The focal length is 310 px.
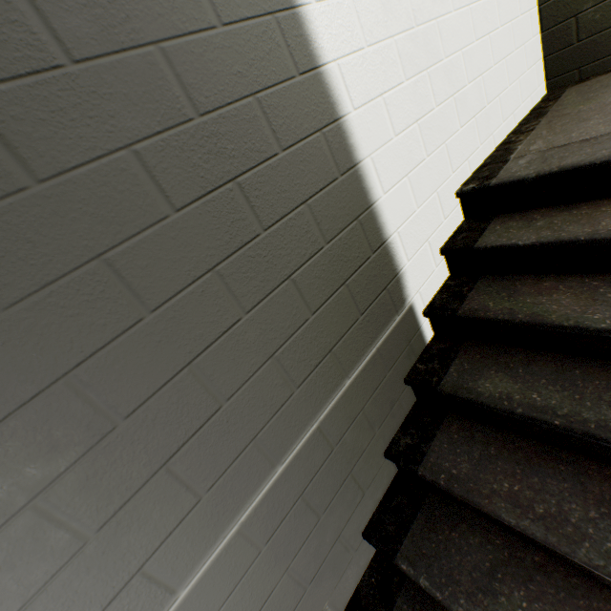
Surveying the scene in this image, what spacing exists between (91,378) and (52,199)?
39 centimetres

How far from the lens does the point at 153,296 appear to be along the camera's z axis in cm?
75

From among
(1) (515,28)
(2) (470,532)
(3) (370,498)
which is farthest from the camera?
(1) (515,28)

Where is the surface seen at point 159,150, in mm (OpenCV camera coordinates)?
(-352, -375, 739)

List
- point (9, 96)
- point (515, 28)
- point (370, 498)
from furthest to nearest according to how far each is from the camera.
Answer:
point (515, 28) → point (370, 498) → point (9, 96)

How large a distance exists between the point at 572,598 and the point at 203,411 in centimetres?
125

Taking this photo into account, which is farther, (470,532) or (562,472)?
(470,532)

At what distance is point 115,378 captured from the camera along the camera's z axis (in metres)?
0.71

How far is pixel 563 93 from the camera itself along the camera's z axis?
7.39 feet

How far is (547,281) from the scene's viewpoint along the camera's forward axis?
51.4 inches

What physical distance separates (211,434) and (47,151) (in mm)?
767

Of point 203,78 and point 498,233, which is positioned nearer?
point 203,78

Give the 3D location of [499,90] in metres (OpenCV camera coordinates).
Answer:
(1.23, -1.37, 1.94)

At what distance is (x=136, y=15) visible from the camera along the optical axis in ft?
2.27

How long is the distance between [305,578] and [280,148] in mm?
1525

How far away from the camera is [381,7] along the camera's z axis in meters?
1.20

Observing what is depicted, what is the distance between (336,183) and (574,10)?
264 centimetres

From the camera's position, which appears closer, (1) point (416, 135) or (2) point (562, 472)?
(2) point (562, 472)

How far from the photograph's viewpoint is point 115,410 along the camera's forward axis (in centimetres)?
72

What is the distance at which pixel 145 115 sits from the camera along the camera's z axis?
72 cm

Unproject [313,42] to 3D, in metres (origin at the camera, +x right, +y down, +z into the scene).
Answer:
(0.03, -0.87, 1.00)

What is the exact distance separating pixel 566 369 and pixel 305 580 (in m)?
1.26

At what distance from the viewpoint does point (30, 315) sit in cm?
61
